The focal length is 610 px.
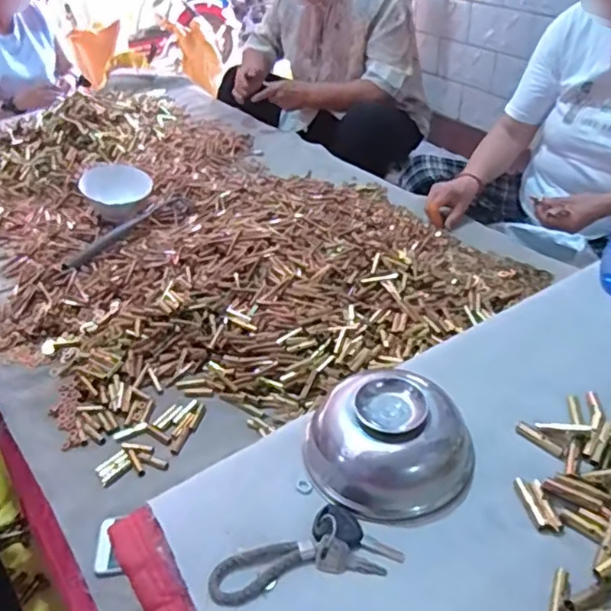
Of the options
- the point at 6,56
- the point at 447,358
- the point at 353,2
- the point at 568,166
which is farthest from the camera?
the point at 6,56

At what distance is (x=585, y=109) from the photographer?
1186 mm

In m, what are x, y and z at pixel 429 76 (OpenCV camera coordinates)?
(0.446, -0.822, 2.198)

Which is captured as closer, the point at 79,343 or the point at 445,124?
the point at 79,343

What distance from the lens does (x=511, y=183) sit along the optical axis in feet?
4.53

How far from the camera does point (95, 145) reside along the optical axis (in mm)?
1524

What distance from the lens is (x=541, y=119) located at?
4.210 ft

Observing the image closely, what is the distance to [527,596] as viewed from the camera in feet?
1.37

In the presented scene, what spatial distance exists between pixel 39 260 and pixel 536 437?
3.183ft

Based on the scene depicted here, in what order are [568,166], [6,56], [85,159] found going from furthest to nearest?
[6,56] > [85,159] > [568,166]

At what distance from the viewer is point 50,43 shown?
214.4 centimetres

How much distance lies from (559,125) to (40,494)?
3.746ft

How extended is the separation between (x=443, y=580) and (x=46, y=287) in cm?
88.1

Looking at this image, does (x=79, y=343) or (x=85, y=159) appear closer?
(x=79, y=343)

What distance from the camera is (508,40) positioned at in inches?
73.52

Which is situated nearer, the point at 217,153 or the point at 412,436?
the point at 412,436

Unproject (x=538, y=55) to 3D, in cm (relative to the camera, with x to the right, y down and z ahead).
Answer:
(47.8, -51.2, 125.5)

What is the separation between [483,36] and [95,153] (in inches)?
49.60

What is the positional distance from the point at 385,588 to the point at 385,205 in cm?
93.6

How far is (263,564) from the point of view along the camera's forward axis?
43.5 cm

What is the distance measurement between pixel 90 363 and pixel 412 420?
592 mm

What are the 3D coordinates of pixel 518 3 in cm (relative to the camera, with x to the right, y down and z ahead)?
(62.9, -89.0, 180.8)

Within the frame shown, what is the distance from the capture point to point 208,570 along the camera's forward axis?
433 mm
